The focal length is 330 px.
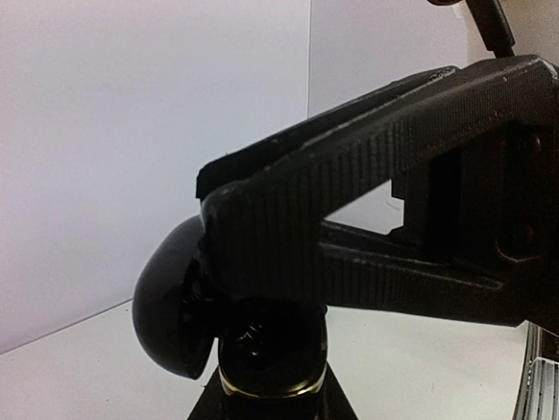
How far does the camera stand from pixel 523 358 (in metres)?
0.452

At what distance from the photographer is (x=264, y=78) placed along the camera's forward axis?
77.7 centimetres

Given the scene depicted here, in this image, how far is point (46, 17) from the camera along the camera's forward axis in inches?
14.39

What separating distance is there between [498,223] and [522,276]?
0.015 m

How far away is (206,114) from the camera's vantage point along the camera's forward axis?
0.676m

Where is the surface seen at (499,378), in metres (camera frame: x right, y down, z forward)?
(0.379, 0.289, 0.423)

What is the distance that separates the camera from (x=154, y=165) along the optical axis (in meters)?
0.615

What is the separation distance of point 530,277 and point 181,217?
69.7 cm

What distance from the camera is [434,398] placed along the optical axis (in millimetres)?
408

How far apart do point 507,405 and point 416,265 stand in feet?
1.774

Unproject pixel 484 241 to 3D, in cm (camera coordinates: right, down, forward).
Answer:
(5.0, 0.8, 6.9)

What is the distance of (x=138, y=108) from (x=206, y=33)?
22.1 centimetres

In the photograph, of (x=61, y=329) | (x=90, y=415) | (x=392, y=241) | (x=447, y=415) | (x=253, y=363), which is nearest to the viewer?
(x=253, y=363)

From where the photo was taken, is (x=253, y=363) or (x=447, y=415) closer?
(x=253, y=363)

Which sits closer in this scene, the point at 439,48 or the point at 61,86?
the point at 61,86

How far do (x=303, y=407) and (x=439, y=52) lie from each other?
0.825 metres

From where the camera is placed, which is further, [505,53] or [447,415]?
[447,415]

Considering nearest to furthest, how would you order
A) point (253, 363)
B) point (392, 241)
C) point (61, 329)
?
1. point (253, 363)
2. point (392, 241)
3. point (61, 329)

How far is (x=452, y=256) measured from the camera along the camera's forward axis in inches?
3.08

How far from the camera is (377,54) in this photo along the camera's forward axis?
29.97 inches

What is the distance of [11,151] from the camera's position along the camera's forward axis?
1.285 feet

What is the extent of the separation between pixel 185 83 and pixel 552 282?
67.0 cm

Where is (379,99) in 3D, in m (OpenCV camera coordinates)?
(0.024, -0.026, 0.072)
